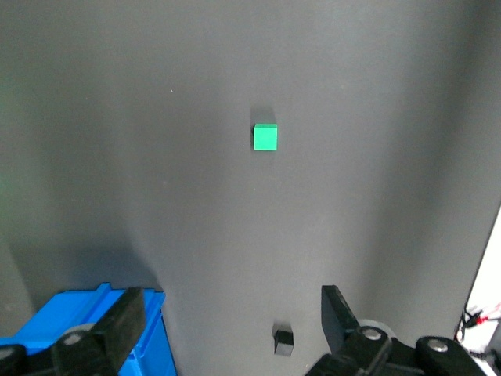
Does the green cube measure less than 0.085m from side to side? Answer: Yes.
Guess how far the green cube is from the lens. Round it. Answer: 0.46m.
